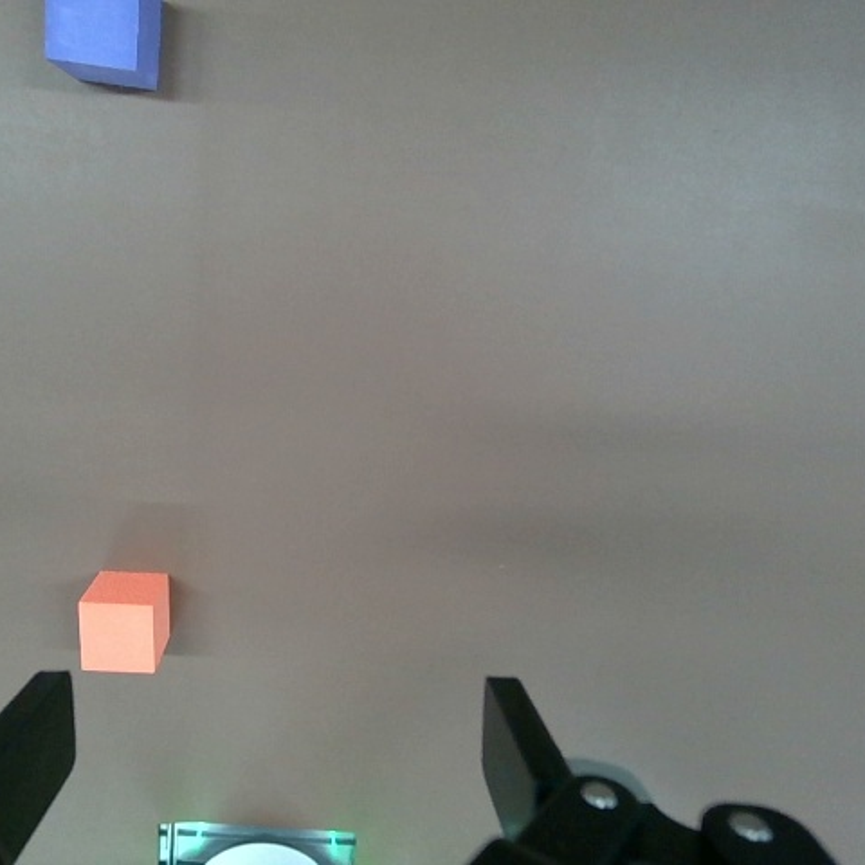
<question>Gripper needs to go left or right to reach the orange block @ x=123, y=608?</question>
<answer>left</answer>
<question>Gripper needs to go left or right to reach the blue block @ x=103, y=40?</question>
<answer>left</answer>
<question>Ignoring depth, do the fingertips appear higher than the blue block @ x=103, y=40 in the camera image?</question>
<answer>no</answer>
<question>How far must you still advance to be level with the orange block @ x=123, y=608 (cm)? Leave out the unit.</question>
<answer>38.2</answer>
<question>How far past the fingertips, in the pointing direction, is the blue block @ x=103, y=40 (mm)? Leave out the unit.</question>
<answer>319</answer>
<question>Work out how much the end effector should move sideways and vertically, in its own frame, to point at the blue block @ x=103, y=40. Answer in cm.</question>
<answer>left 13.3 and up 28.0</answer>
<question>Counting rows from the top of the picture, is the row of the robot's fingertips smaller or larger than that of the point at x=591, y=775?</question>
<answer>smaller</answer>
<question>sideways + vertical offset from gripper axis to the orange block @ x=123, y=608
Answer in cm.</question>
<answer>left 15.1 and down 12.3</answer>
